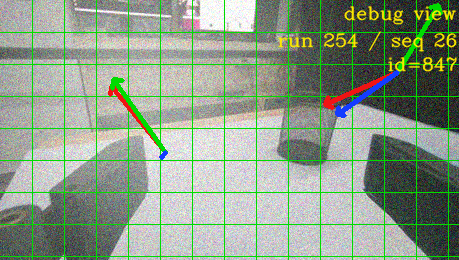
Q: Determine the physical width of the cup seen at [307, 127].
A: 0.077 metres
